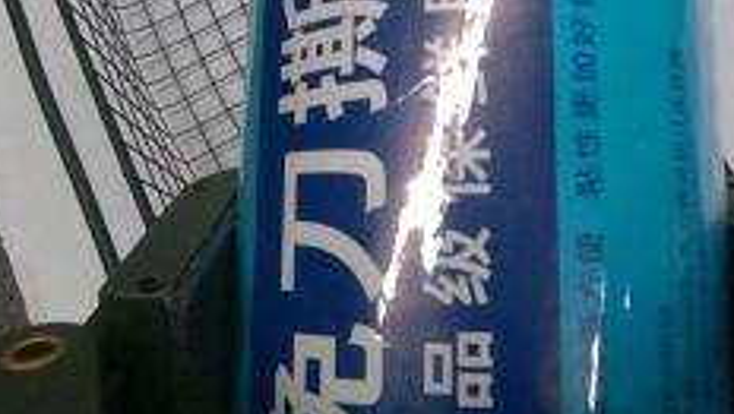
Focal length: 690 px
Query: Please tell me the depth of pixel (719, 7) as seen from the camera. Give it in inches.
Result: Approx. 10.2 inches
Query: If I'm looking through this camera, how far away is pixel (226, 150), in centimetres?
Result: Approx. 28.4 centimetres
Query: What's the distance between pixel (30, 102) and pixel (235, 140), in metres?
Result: Approx. 0.098 metres
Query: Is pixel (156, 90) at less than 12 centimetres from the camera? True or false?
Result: False
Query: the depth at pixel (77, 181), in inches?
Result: Approx. 6.2 inches
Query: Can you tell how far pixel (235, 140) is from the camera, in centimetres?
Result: Approx. 28.4 centimetres
